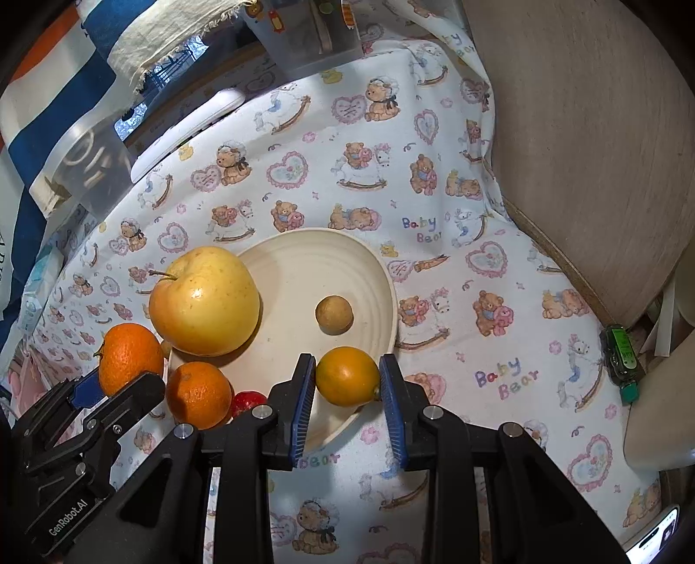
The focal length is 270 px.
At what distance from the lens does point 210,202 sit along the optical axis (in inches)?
8.14

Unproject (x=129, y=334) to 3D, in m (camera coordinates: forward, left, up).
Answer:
(0.108, 0.119, -0.023)

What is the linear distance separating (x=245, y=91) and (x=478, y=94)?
0.23 m

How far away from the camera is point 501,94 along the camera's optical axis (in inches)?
5.50

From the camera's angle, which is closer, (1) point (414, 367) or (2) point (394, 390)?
(2) point (394, 390)

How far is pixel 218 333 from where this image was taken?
0.542 ft

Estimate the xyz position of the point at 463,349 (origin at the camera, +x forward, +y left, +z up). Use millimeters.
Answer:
(156, -74, -37)

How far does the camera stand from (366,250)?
0.19 metres

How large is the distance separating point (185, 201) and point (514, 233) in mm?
291

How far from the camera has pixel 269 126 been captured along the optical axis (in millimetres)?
171

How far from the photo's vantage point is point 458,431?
6.8 cm

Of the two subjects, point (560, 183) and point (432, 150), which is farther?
point (432, 150)

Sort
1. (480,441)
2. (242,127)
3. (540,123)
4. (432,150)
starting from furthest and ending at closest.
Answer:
(432,150) > (242,127) > (540,123) > (480,441)

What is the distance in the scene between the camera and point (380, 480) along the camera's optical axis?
11.6 centimetres

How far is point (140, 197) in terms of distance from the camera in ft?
0.59

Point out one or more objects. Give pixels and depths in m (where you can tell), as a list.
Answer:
- red fruit (247, 401)
- small yellow-orange citrus (347, 375): 0.109 m
- green bottle (623, 360)

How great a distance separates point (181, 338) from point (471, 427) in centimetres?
18.0

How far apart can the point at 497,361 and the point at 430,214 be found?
131mm
